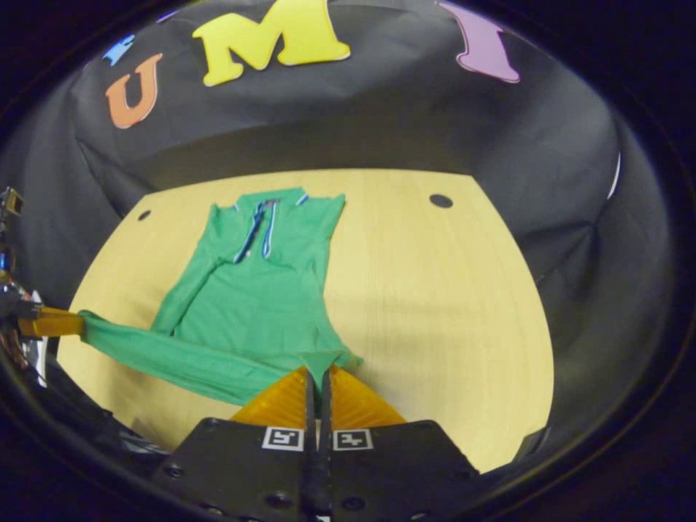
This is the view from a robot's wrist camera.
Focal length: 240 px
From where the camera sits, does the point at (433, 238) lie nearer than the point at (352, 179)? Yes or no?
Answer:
Yes
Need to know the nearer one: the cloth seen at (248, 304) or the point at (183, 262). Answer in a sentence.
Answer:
Between the cloth seen at (248, 304) and the point at (183, 262), the one more in the foreground is the cloth seen at (248, 304).
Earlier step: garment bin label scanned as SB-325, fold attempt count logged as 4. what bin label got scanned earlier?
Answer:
The garment bin label was SB-325.
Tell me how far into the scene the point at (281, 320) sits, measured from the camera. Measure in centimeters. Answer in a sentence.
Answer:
The depth of the point at (281, 320) is 30.0 centimeters.
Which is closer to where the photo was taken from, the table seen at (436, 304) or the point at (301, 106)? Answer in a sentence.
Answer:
In this photo, of the table seen at (436, 304) and the point at (301, 106), the one closer to the camera is the table seen at (436, 304).
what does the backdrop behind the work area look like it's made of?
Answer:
It looks like black fabric sheeting.
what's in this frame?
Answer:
A wrist-camera view of a gripper and a second one at the left holding a green collared shirt over a table, with dark fabric and colorful letters behind.
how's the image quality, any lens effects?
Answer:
Fisheye distortion with dark corners, slightly soft
